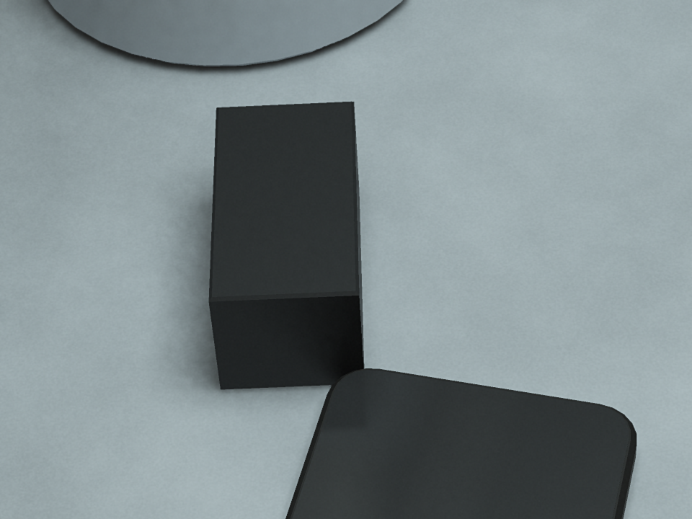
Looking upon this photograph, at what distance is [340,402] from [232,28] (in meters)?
0.137

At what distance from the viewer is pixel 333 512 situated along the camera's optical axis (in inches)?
20.33

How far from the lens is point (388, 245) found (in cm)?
58.8

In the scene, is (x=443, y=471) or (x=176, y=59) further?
(x=176, y=59)

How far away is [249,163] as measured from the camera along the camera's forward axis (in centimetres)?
56.3

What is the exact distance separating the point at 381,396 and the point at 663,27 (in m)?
0.169

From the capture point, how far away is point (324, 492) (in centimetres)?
52.1

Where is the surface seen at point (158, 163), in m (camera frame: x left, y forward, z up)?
(0.053, 0.614, 0.027)

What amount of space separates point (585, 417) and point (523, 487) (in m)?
0.027

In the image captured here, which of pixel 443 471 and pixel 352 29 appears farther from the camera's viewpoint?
pixel 352 29

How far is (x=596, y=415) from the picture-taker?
53.3 cm

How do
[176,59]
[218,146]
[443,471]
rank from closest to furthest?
[443,471] → [218,146] → [176,59]

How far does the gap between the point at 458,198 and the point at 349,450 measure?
0.324 feet

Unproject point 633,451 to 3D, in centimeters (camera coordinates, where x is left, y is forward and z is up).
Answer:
(-6.9, 52.7, -4.6)

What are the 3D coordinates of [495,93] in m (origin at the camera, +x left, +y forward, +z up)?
(-0.043, 0.628, 0.048)

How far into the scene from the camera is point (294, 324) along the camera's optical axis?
53.7 cm

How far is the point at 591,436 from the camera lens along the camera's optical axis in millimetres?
529

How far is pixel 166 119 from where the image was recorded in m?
0.627

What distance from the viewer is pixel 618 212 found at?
1.945ft

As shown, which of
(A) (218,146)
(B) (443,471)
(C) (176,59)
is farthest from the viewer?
(C) (176,59)

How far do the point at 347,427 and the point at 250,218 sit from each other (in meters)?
0.059

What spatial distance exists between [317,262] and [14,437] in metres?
0.088
